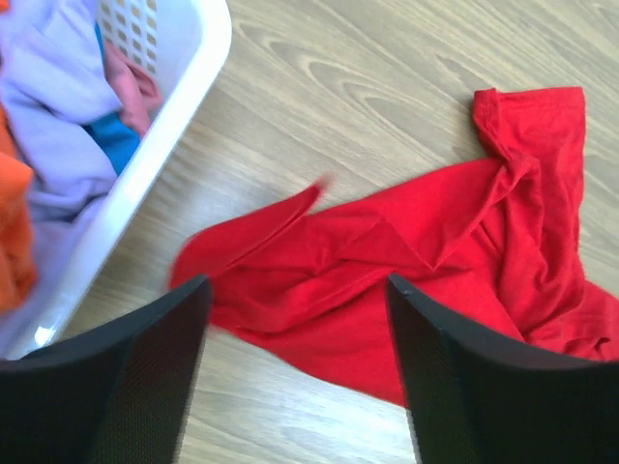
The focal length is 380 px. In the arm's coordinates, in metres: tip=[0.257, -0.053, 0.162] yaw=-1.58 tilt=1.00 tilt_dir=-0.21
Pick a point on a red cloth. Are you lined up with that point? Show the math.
Red cloth: pixel (480, 232)
Spot straight below the gripper: (250, 274)
Error right in the image: about 0.211 m
Error up in the image: about 0.035 m
Image right, in the arm's axes = (cos(yaw), sin(yaw)) = (cos(-1.58), sin(-1.58)) = (-0.009, -1.000)
Image up, in the arm's axes = (-sin(yaw), cos(yaw)) = (1.000, -0.009)
Move = error right * image right + error up * image up = 0.211 * (-0.009, -1.000) + 0.035 * (1.000, -0.009) = (0.033, -0.211) m
Target = tip + move = (0.257, -0.053) + (0.033, -0.211) = (0.290, -0.264) m
Distance to move = sqrt(0.033^2 + (-0.211)^2) = 0.214 m
Lined up (within 0.02 m)? 0.214 >= 0.02, so no
